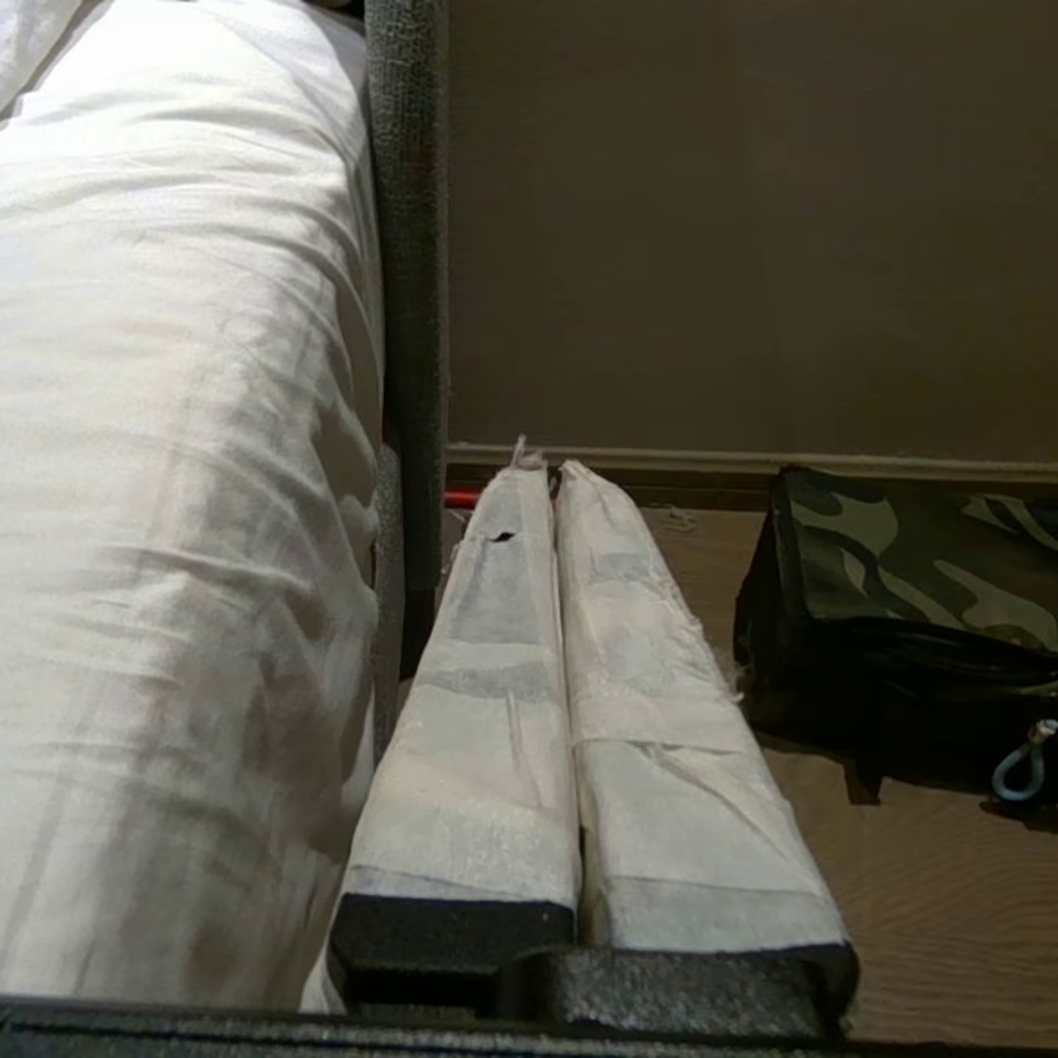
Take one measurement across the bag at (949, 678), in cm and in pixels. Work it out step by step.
Real span ≈ 26.5 cm
Endpoints: (935, 783), (975, 493)
Span in pixels = sqrt((975 - 935)^2 + (783 - 493)^2) = 293 px
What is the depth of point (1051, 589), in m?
0.79
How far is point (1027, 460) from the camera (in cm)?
105.3
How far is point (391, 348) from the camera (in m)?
0.67
